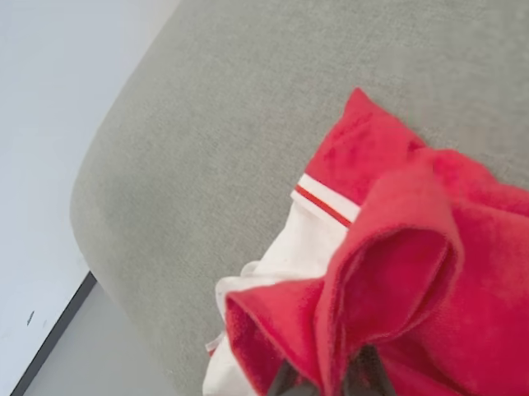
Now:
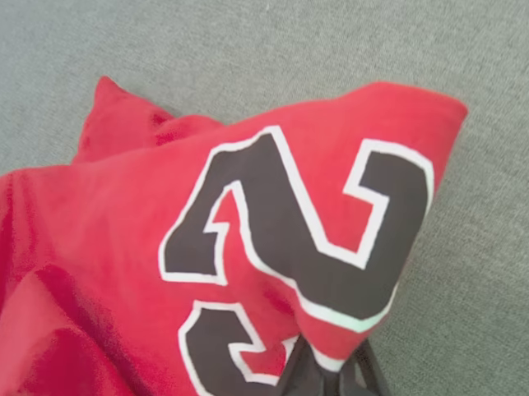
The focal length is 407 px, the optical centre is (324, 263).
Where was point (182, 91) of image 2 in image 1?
[424, 103]
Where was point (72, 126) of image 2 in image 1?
[302, 139]
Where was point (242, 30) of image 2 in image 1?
[491, 41]
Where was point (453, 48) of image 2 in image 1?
out of view
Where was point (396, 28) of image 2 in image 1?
out of view
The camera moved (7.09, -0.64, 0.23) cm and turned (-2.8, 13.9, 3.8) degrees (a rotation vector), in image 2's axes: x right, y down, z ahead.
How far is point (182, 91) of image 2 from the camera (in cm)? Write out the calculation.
In image 1: (424, 103)
Lens distortion: small
Without the rotation = (424, 103) rotated by (2.8, -13.9, -3.8) degrees = (313, 81)
Parallax in x = 313 - 182 = 131 px
Pixels from centre = 313 - 324 = -11 px
Depth = (focal length × move right - pixels from centre × move ahead) / parallax = (407 × 7.09 - (-11) × 0.23) / 131 = (2885.63 - (-2.53)) / 131 = 2888.16 / 131 = 22.0 cm
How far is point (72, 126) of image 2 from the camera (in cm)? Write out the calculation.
In image 1: (302, 139)
Lens distortion: small
Without the rotation = (302, 139) rotated by (2.8, -13.9, -3.8) degrees = (189, 116)
Parallax in x = 189 - 72 = 117 px
Pixels from centre = 189 - 324 = -135 px
Depth = (focal length × move right - pixels from centre × move ahead) / parallax = (407 × 7.09 - (-135) × 0.23) / 117 = (2885.63 - (-31.05)) / 117 = 2916.68 / 117 = 24.9 cm
